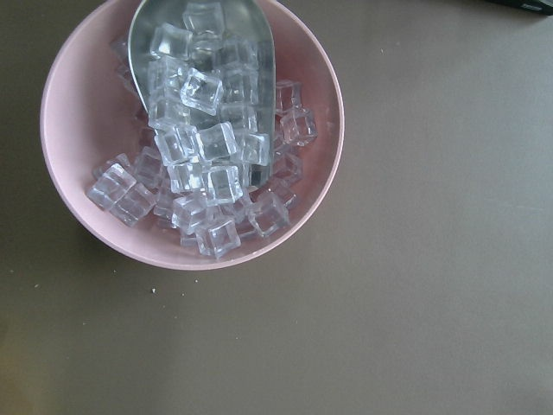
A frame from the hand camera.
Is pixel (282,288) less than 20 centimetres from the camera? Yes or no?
no
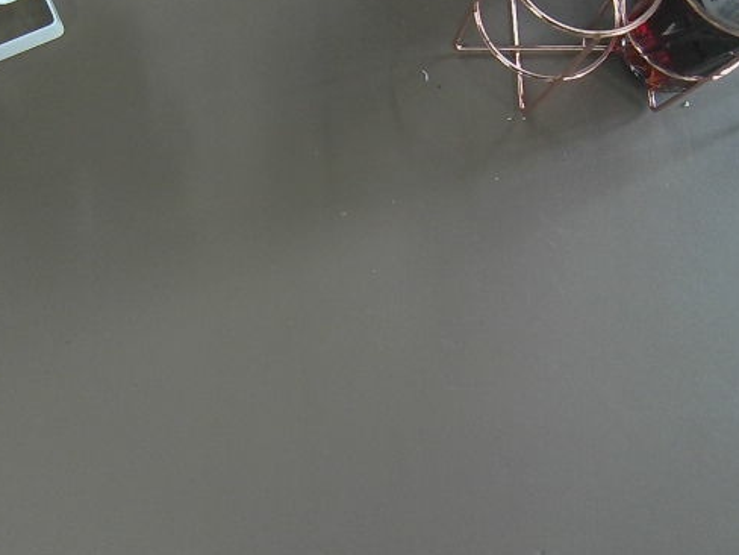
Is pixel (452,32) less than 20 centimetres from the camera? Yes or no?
no
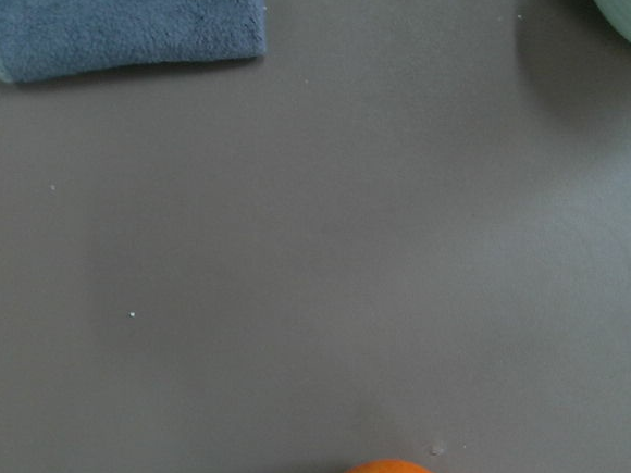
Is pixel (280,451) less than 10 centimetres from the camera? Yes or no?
no
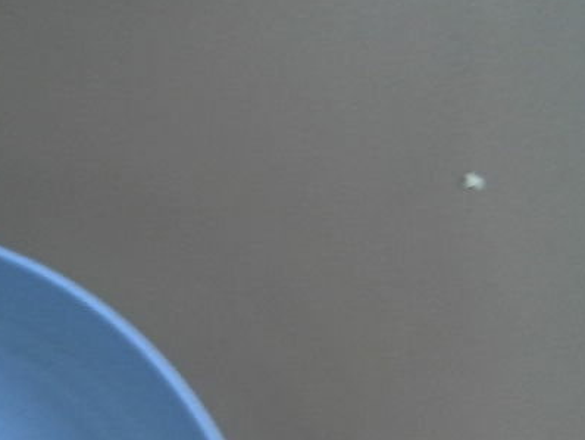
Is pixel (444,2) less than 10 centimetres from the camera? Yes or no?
no
